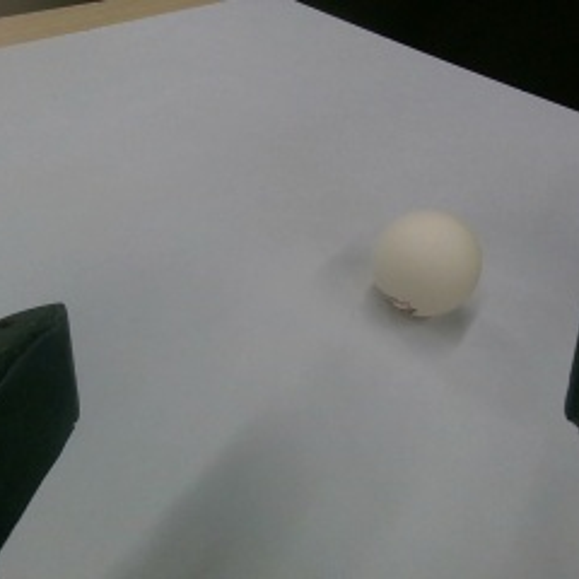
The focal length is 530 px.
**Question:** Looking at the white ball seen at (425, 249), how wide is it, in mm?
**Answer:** around 37 mm

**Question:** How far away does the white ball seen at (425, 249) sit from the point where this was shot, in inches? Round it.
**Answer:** around 7 in

